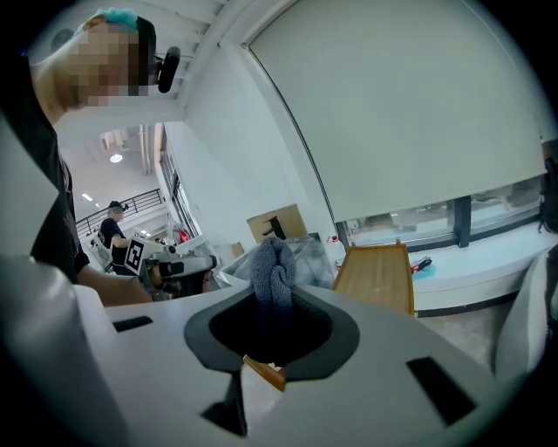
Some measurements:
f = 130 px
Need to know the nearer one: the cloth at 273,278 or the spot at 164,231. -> the cloth at 273,278
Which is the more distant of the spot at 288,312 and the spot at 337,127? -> the spot at 337,127
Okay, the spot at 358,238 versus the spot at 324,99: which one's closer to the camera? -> the spot at 324,99
